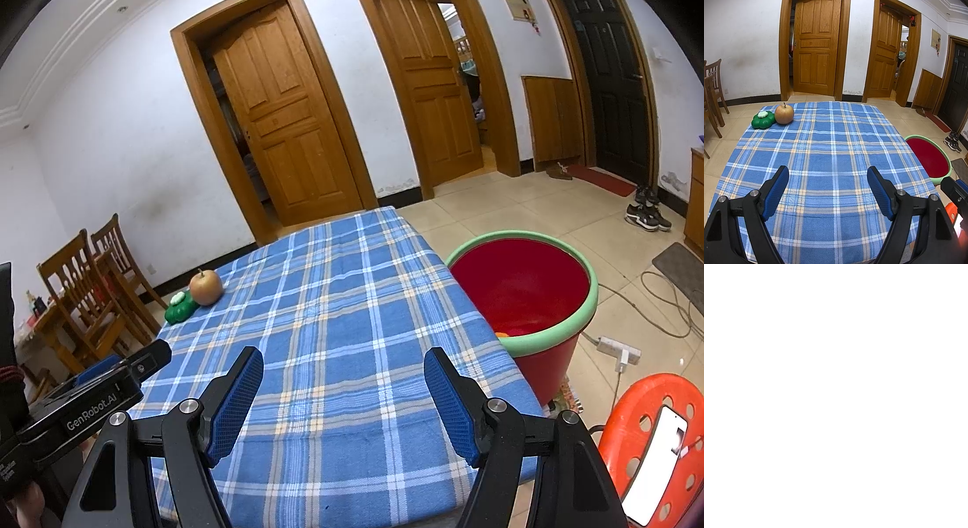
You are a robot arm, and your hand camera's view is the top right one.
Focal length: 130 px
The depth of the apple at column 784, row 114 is 36.8 centimetres.
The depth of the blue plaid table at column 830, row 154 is 31.2 centimetres.
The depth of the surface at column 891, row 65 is 209.2 centimetres.
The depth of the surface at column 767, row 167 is 25.2 centimetres.
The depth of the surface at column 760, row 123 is 35.8 centimetres.
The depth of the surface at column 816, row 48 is 170.9 centimetres.
